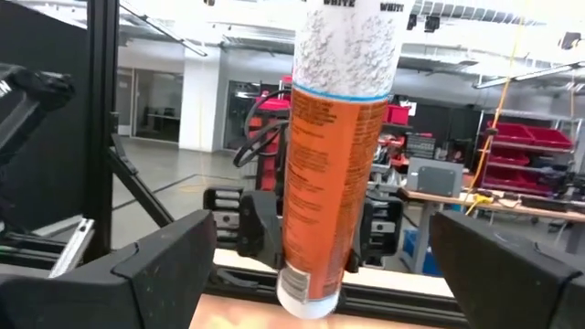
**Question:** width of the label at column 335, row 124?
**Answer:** Approximately 4.3 cm.

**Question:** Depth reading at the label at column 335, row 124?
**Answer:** Approximately 13.6 cm.

